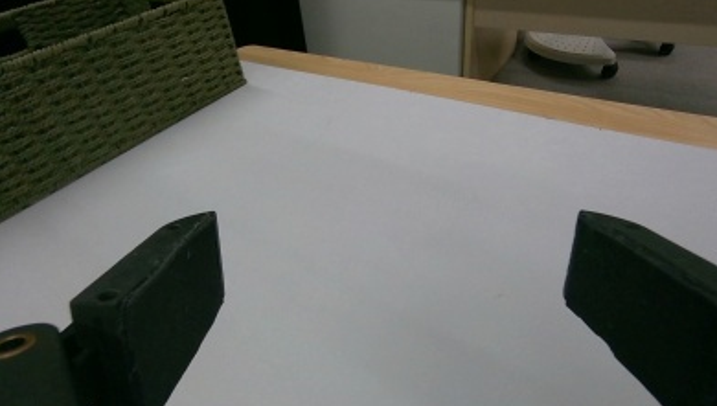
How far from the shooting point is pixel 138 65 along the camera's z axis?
0.423 m

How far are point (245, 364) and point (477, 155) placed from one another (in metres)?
0.252

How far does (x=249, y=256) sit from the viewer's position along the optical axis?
298 millimetres

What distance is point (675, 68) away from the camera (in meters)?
1.624

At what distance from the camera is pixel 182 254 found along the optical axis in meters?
0.079

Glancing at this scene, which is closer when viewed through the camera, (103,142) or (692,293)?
(692,293)

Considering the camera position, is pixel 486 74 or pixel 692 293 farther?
pixel 486 74

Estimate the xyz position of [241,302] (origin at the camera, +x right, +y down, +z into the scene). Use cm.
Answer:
(-7.8, 6.7, 26.7)

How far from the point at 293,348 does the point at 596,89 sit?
69.08 inches

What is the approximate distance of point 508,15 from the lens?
1.343 meters

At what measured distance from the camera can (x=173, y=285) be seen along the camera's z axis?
0.076 m

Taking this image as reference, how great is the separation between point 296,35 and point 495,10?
32.79 inches

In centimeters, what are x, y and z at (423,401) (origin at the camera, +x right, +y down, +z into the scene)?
(3.4, 10.2, 20.5)

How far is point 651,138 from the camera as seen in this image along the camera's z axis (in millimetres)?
341

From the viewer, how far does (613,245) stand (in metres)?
0.080

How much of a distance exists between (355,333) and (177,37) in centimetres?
39.2

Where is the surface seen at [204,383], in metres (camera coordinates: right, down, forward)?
(-0.087, 0.103, 0.226)

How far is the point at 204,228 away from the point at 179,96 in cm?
44.0

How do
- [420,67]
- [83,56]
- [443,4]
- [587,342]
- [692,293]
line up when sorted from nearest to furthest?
[692,293] < [587,342] < [83,56] < [443,4] < [420,67]

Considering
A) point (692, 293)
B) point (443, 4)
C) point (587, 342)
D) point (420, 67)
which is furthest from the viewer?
point (420, 67)

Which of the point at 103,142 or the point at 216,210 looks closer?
the point at 216,210

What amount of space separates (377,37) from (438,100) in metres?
1.331

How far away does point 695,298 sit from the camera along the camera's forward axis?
6.2 centimetres
